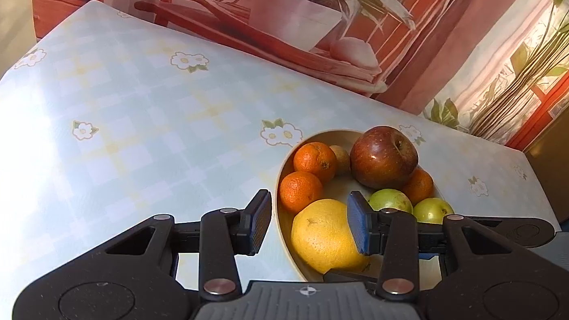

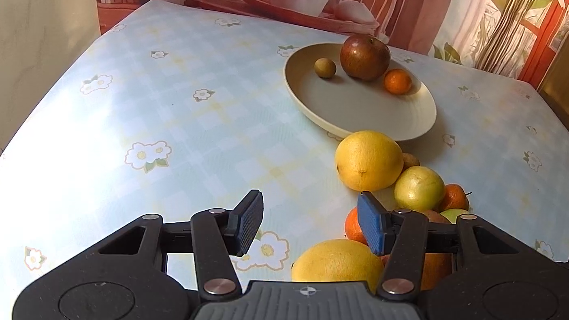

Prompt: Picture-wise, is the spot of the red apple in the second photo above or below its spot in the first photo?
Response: above

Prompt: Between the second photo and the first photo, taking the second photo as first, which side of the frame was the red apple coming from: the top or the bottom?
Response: the top

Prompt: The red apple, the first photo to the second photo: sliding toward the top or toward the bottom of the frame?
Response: toward the top

